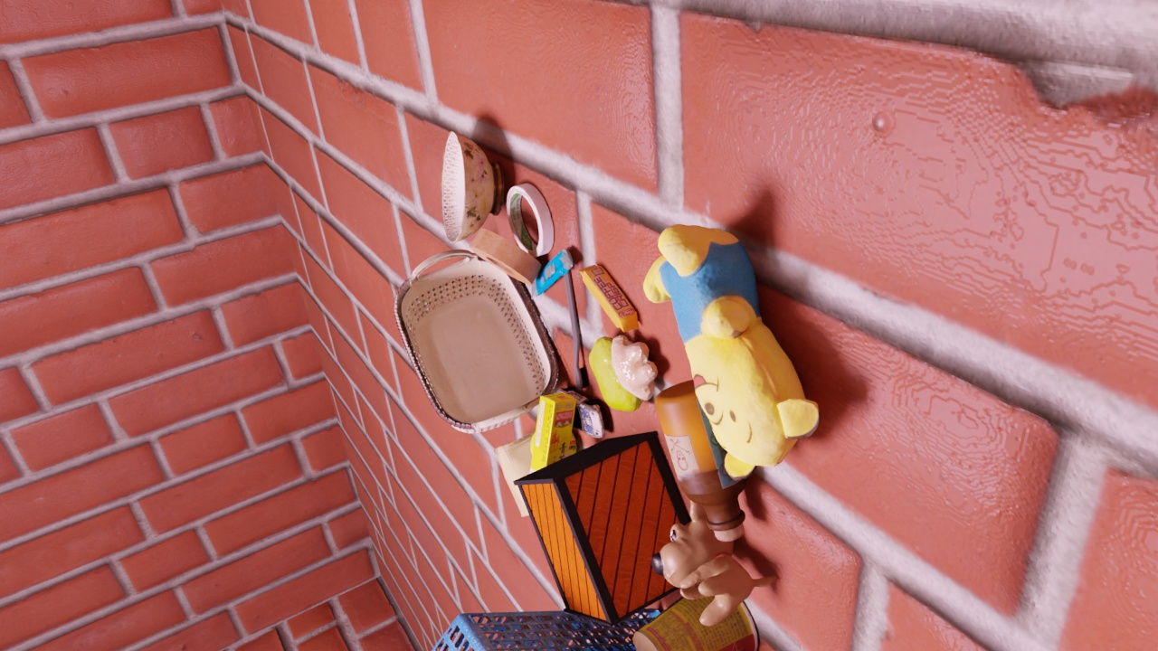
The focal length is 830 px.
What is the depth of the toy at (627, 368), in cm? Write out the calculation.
Edges: (623, 334), (623, 411)
Actual size across the view ≈ 8.6 cm
Size in the image = 411 - 334 = 77 px
Distance from the camera = focal length * actual size / size in the image = 830 * 8.6 / 77 = 92.7 cm
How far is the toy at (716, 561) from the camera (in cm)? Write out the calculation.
Edges: (690, 504), (775, 581)
Actual size across the view ≈ 11.9 cm
Size in the image = sqrt((775 - 690)^2 + (581 - 504)^2) = 115 px
Distance from the camera = focal length * actual size / size in the image = 830 * 11.9 / 115 = 85.9 cm
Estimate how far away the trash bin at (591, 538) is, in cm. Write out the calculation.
Edges: (583, 449), (647, 606)
Actual size across the view ≈ 20.3 cm
Size in the image = sqrt((647 - 583)^2 + (606 - 449)^2) = 170 px
Distance from the camera = focal length * actual size / size in the image = 830 * 20.3 / 170 = 99.1 cm
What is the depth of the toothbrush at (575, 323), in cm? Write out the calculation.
Edges: (566, 272), (583, 391)
Actual size across the view ≈ 15.2 cm
Size in the image = sqrt((583 - 566)^2 + (391 - 272)^2) = 120 px
Distance from the camera = focal length * actual size / size in the image = 830 * 15.2 / 120 = 105.1 cm
